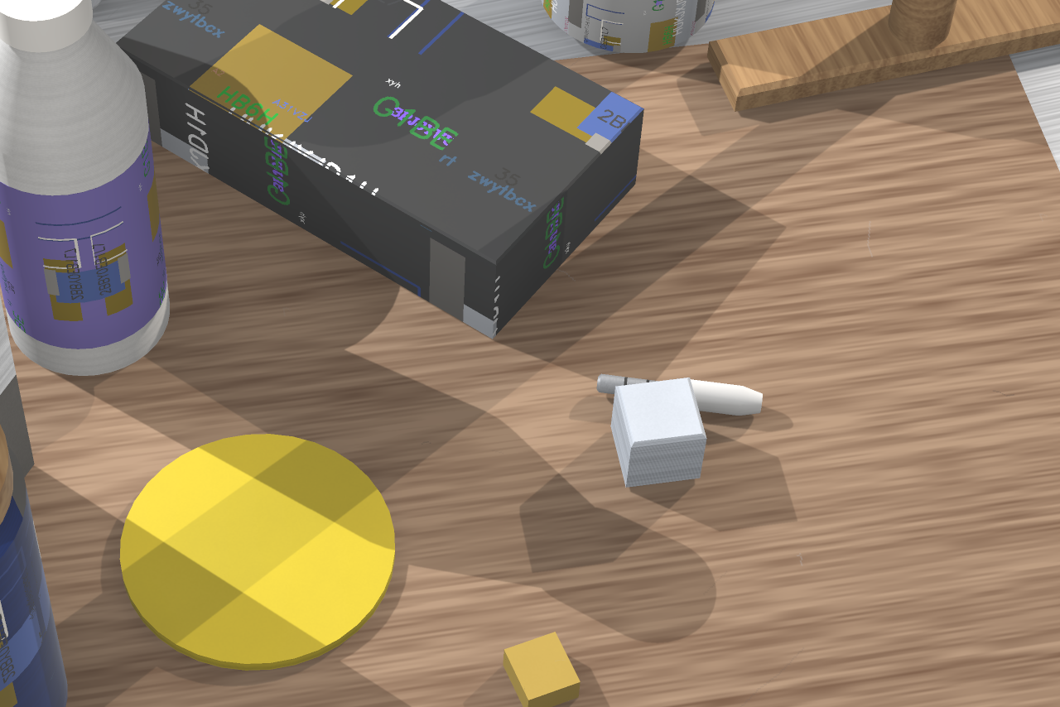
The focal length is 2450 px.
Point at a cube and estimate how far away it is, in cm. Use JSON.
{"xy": [657, 432], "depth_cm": 79.9}
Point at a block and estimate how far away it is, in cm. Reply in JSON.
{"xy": [542, 672], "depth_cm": 76.1}
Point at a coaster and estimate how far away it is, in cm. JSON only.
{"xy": [257, 551], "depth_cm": 79.0}
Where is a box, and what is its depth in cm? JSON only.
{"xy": [394, 137], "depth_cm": 85.2}
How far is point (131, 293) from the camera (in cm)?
81.2
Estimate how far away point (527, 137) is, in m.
0.85
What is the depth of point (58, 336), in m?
0.82
